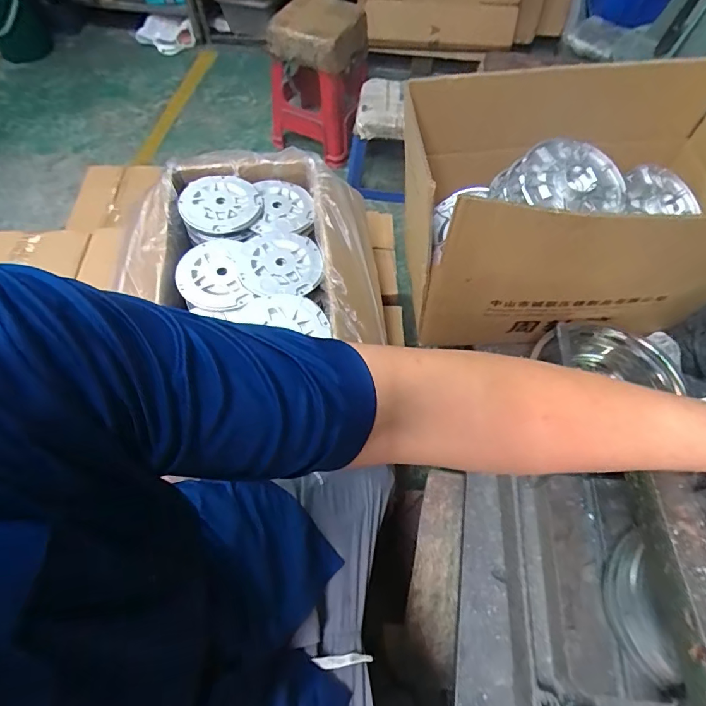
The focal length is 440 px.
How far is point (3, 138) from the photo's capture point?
6.529ft

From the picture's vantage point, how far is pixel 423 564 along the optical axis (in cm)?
92.8

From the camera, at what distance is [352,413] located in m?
0.268

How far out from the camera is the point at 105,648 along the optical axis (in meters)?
0.223

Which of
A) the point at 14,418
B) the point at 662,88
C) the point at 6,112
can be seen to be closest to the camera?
the point at 14,418

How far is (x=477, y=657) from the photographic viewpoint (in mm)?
554

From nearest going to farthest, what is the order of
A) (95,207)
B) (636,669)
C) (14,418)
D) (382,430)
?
(14,418) < (382,430) < (636,669) < (95,207)

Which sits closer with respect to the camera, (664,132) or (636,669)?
(636,669)

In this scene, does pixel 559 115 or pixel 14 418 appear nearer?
pixel 14 418

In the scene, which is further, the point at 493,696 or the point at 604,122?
the point at 604,122

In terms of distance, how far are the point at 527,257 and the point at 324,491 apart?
0.418m

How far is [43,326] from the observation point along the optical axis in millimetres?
193

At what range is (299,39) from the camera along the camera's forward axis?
156.6cm

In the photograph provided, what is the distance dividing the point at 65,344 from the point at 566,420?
27.9cm

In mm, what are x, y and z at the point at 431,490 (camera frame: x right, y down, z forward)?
(164, 287, 928)

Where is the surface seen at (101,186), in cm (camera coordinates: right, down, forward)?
(-77.5, -51.3, 137.1)

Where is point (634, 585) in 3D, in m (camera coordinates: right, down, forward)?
(0.309, 0.254, 0.487)

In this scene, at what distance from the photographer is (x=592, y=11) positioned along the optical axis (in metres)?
1.881

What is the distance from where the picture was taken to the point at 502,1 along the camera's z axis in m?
1.874

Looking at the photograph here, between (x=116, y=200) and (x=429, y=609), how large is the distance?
1.406m

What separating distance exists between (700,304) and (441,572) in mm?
680

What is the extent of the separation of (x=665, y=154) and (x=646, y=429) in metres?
0.631

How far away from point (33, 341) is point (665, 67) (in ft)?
2.620
